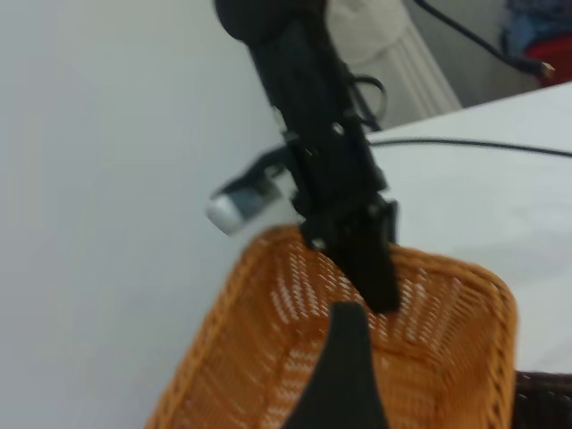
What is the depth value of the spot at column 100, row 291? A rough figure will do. About 0.66 m
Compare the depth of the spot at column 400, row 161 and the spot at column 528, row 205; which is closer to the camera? The spot at column 528, row 205
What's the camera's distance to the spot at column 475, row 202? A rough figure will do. About 0.73 m
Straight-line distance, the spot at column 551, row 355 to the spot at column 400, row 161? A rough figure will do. About 0.39 m
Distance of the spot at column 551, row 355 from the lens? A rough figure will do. About 0.56 m
